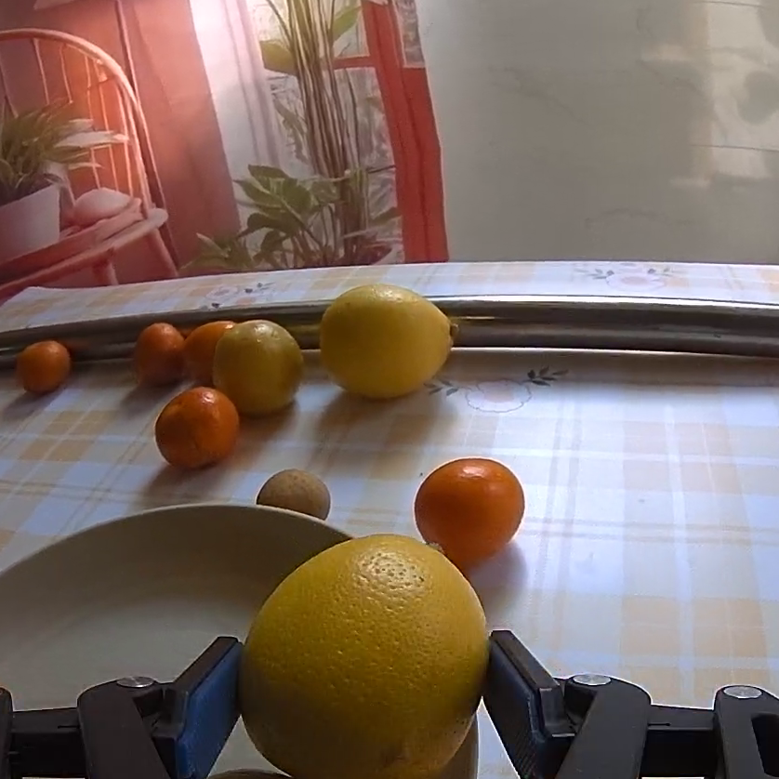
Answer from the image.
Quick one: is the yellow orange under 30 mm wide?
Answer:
No.
